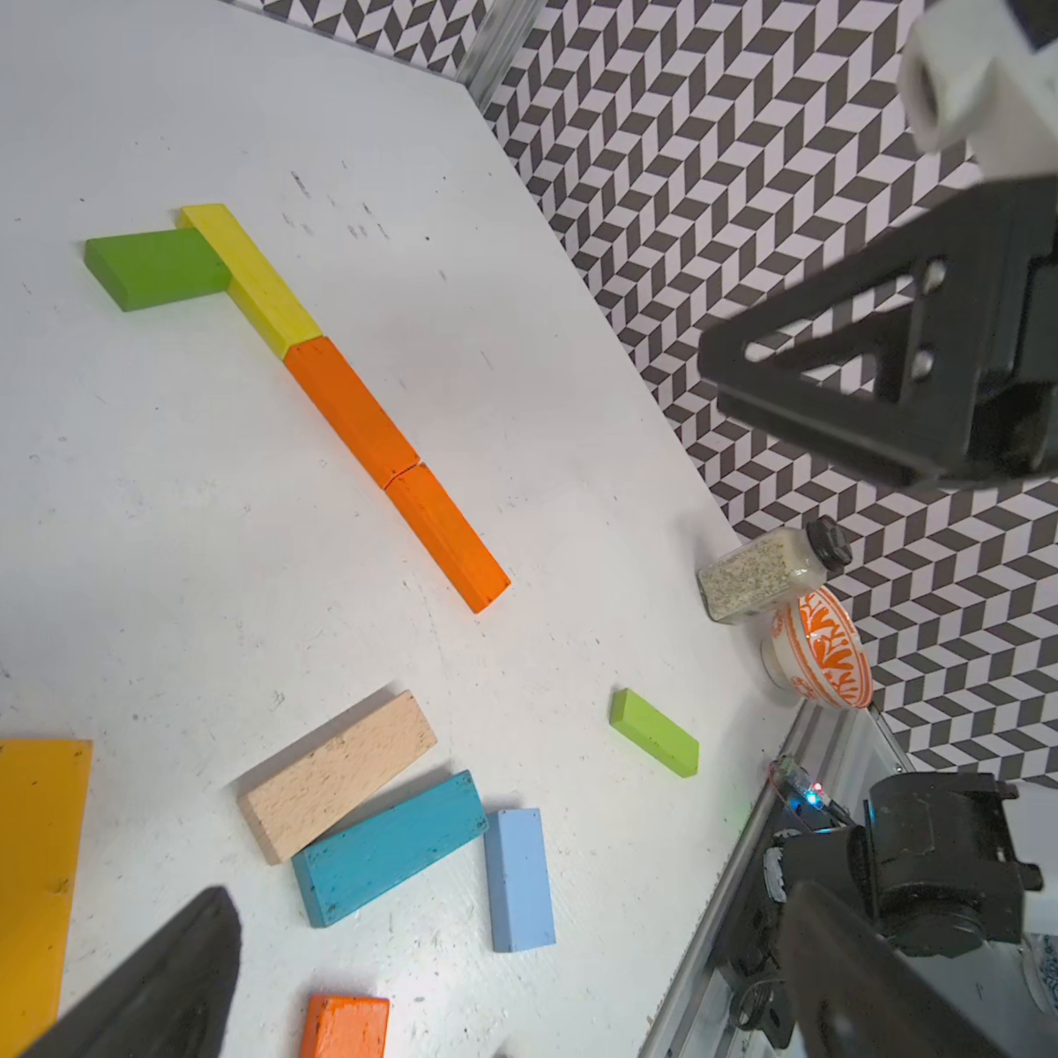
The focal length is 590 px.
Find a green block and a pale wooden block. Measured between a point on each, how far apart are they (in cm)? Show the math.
Green block: at (155, 266), depth ≈ 30.3 cm
Pale wooden block: at (331, 780), depth ≈ 25.8 cm
Difference across the image ≈ 25.3 cm
Depth difference = 30.3 − 25.8 = 4.5 cm
Straight-line distance = √(difference across the image² + depth difference²) = √(25.3² + 4.5²) = 25.7 cm
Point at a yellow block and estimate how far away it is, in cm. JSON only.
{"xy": [3, 964], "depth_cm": 17.7}
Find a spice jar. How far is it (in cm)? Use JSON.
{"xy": [778, 567], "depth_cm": 47.4}
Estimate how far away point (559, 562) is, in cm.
43.3
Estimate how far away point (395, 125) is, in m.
0.540
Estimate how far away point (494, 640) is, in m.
0.365
